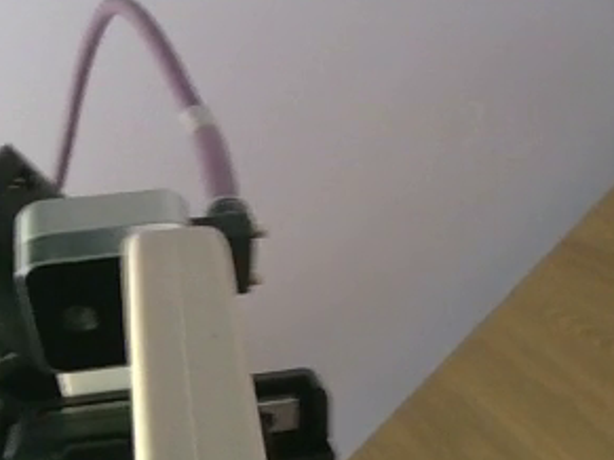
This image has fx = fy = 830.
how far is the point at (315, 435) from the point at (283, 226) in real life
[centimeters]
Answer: 56.3 centimeters
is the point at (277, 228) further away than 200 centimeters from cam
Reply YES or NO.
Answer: NO
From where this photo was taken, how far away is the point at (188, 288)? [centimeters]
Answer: 8.9 centimeters
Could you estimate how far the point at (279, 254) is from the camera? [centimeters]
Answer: 81.0 centimeters
